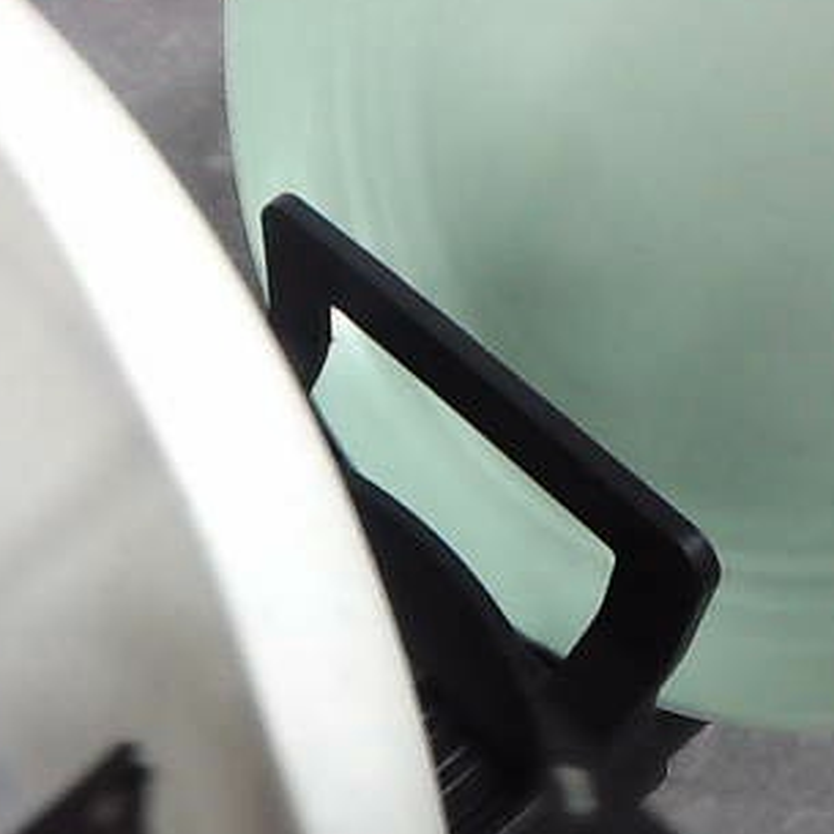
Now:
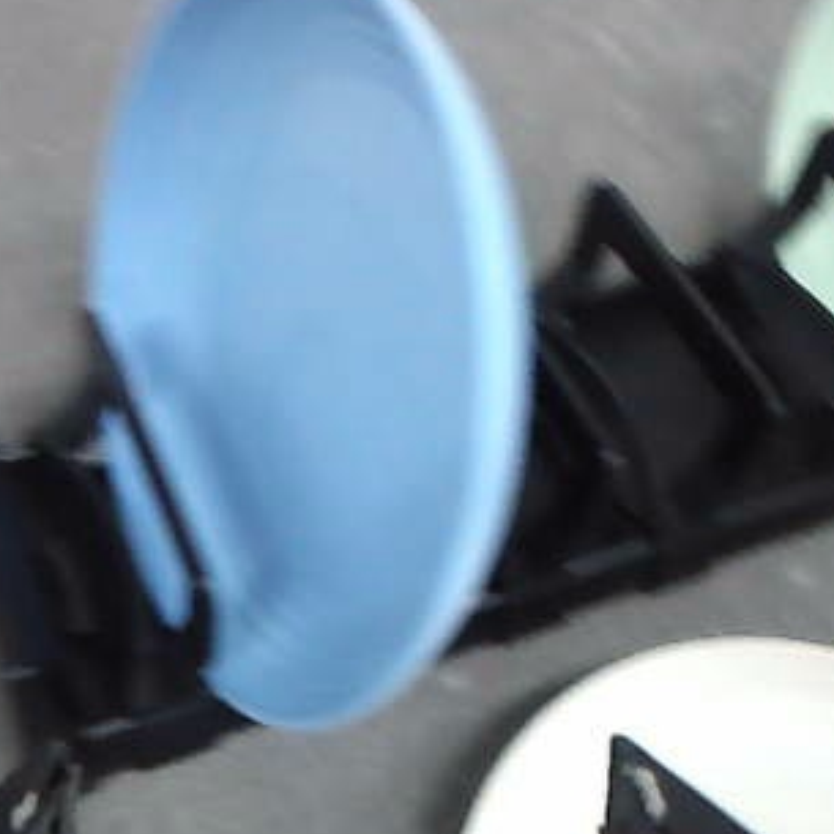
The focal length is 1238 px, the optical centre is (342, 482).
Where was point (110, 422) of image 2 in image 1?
out of view
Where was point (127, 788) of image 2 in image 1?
out of view
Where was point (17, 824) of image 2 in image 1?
on the gripper
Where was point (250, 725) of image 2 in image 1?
out of view
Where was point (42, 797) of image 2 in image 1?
on the gripper
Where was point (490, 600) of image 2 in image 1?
out of view
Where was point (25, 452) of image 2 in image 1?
out of view
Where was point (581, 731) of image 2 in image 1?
out of view
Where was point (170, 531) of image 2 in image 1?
out of view
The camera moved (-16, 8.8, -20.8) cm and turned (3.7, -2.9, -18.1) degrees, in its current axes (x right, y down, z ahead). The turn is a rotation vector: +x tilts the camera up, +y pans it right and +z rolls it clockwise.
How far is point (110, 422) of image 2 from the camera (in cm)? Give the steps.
In image 1: out of view, so can't triangulate
Estimated depth: about 39.8 cm
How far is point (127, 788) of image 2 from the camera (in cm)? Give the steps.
In image 1: out of view, so can't triangulate
Estimated depth: about 36.7 cm
